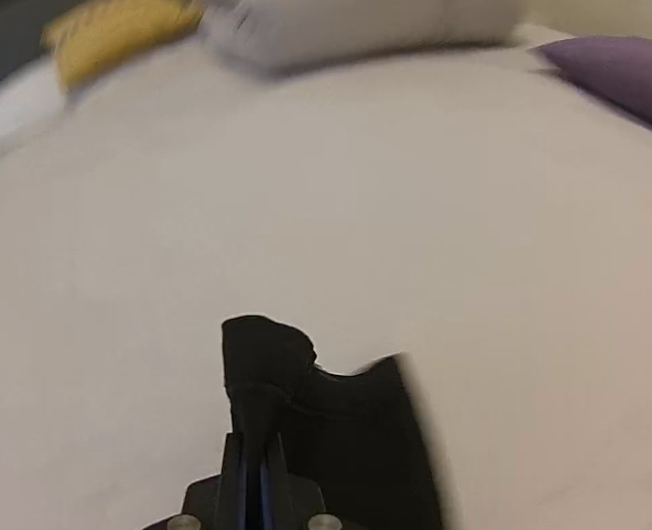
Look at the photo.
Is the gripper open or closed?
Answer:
The gripper is closed on some black fabric.
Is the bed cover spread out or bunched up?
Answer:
Spread out flat
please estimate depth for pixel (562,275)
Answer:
35.4 cm.
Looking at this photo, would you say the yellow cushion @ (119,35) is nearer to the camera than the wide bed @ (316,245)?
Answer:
No.
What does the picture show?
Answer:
A gripper holds a piece of black fabric over a bed with a pale cover and several cushions along its far side.
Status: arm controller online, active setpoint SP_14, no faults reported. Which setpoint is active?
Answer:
SP_14
